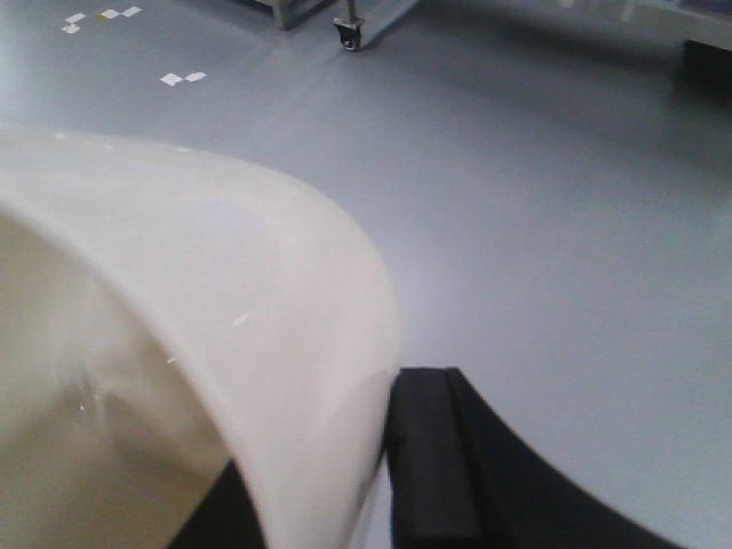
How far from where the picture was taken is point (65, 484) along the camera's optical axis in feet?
0.65

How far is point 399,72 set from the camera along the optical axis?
1.77 meters

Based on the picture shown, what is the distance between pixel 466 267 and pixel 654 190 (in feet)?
1.69

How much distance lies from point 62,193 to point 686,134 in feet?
5.39

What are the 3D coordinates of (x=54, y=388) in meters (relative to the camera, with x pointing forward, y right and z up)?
(0.202, -0.109, -0.046)

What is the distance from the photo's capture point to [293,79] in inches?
70.55

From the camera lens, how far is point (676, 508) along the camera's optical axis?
38.09 inches

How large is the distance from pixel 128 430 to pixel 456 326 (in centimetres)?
104.2

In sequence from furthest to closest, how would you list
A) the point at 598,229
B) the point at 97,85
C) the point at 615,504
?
1. the point at 97,85
2. the point at 598,229
3. the point at 615,504

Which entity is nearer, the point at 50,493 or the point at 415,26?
the point at 50,493

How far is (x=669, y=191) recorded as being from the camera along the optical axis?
1.39m

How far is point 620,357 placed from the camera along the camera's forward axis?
44.85 inches

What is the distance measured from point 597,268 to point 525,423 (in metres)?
0.41

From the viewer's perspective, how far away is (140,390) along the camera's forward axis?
20.2 centimetres

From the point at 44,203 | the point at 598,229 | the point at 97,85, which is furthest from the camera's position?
the point at 97,85

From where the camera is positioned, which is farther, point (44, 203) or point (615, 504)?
point (615, 504)

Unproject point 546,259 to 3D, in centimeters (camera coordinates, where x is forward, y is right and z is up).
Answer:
(129.8, 40.8, -0.4)

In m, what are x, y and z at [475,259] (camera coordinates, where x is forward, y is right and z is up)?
(1.313, 0.251, -0.004)

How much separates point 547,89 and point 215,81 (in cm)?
101.6

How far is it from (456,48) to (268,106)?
0.63 m

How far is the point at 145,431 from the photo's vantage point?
20.6 centimetres

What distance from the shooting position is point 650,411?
42.16 inches
